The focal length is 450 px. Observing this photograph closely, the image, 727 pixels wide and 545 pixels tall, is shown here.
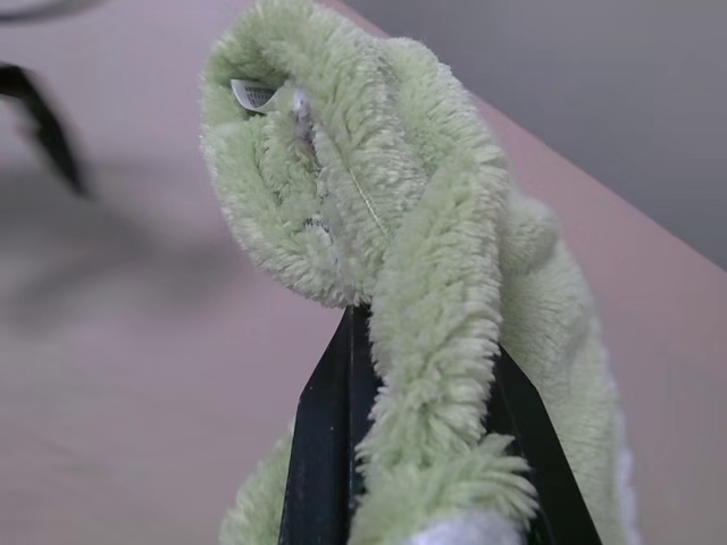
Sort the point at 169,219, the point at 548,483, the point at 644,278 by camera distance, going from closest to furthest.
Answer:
1. the point at 548,483
2. the point at 169,219
3. the point at 644,278

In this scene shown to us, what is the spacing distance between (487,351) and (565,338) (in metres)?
0.062

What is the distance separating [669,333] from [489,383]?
0.454m

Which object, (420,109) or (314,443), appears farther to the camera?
(420,109)

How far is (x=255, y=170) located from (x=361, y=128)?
2.6 centimetres

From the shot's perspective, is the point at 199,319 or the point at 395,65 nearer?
the point at 395,65

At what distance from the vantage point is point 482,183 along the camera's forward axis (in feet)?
0.234

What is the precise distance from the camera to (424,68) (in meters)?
0.094

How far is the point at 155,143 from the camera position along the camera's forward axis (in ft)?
1.189

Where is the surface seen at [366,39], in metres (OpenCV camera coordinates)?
(0.002, -0.044, 0.084)

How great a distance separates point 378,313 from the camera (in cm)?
6.7

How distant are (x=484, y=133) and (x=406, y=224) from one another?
27 mm

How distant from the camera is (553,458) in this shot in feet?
0.198

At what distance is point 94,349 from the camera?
24.8cm

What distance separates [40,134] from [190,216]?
0.103m

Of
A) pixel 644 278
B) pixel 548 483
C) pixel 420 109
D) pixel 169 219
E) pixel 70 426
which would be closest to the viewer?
pixel 548 483

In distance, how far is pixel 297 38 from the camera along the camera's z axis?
0.084 metres

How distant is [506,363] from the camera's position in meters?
0.066

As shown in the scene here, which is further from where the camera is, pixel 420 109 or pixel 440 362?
pixel 420 109

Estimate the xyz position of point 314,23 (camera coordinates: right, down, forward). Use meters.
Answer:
(-0.008, -0.047, 0.084)

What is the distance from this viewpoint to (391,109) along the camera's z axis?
3.23 inches

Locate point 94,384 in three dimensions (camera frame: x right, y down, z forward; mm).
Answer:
(-140, 59, 236)

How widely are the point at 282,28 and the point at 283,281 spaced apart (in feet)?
0.159
